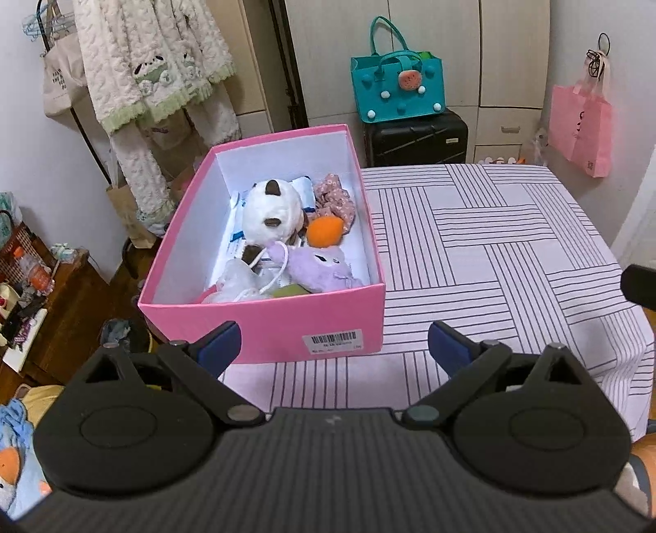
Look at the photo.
(1) Looking at this photo, is the striped table at (x=492, y=245) or the pink box at (x=270, y=323) farther from where the picture was taken?
Solution: striped table
(2) Is it more than 40 cm from the camera to the purple plush at (x=322, y=264)? Write 1 for yes and 0 for no.
Solution: 0
(3) Tell me how far it is between the orange plush at (x=324, y=231) and the pink box at (x=270, y=323). Answer in cm. Digits only.
Solution: 15.6
(4) Estimate the camera's range to the white drawstring pouch at (x=242, y=282). Answer in cm. Digits only.
Solution: 27.4
(5) Q: distance between the purple plush at (x=322, y=264) and the striped table at (x=492, y=245)? Answer in cm. Digits only.
Solution: 22.7
(6) Which object, the surface at (x=586, y=304) or the surface at (x=140, y=306), has more distance to the camera?
Solution: surface at (x=586, y=304)
